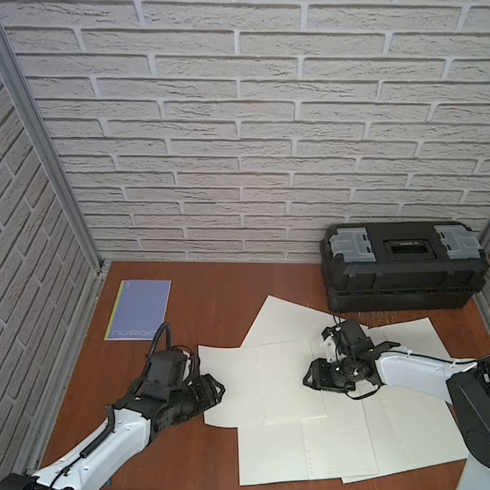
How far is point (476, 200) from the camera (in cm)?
109.5
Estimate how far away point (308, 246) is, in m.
1.227
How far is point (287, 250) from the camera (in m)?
1.234
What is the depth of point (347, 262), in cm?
99.4
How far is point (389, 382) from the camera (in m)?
0.687
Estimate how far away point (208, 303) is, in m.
1.135
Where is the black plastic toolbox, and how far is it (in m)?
(368, 266), 0.994 m
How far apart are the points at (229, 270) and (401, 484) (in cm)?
74.4
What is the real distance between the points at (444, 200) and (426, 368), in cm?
68.7
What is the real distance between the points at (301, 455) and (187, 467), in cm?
24.8
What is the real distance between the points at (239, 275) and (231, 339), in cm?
25.6
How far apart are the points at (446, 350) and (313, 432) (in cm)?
42.7
